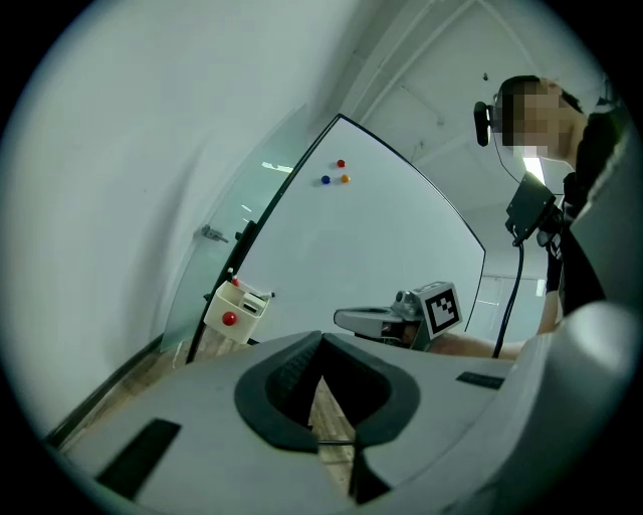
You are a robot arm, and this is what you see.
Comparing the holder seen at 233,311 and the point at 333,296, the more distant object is the point at 333,296.
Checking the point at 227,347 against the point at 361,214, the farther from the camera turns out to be the point at 227,347.
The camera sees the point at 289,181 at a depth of 43.9 centimeters.
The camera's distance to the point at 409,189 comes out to 53.9 centimeters.
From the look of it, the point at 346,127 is 49.3 centimeters from the camera.
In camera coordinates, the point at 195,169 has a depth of 52.9 centimeters.
